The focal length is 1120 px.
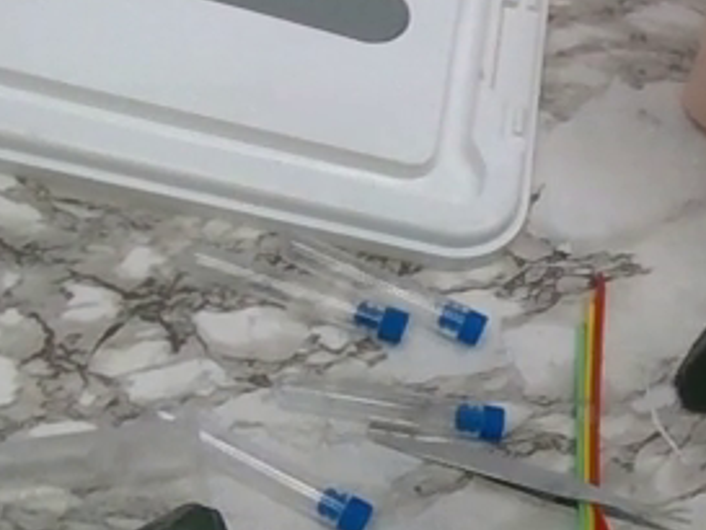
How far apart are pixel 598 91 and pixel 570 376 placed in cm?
15.0

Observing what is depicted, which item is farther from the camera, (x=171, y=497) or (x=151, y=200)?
(x=151, y=200)

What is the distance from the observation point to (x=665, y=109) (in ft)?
1.692

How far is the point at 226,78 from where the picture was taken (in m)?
0.470

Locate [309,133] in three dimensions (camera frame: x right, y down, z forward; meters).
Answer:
(-0.015, -0.051, 0.462)

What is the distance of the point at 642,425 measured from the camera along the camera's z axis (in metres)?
0.428

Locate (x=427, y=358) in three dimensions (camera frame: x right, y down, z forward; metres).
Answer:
(0.030, 0.036, 0.432)

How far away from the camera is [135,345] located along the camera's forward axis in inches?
16.55

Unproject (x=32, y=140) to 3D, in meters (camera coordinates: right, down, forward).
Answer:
(-0.112, -0.043, 0.446)

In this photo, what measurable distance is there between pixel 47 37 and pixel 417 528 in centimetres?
23.4

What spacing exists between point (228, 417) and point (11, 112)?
0.458 feet

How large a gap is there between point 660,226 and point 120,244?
0.221 meters

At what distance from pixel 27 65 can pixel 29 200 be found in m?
0.053

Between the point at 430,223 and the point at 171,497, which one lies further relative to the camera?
the point at 430,223

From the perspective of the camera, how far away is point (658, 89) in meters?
0.521

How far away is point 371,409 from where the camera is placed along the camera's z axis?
41.8 centimetres

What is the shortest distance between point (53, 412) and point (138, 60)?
145 millimetres

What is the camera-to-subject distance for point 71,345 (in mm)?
418

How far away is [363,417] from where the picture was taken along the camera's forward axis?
416 mm

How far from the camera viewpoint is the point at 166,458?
1.308 ft
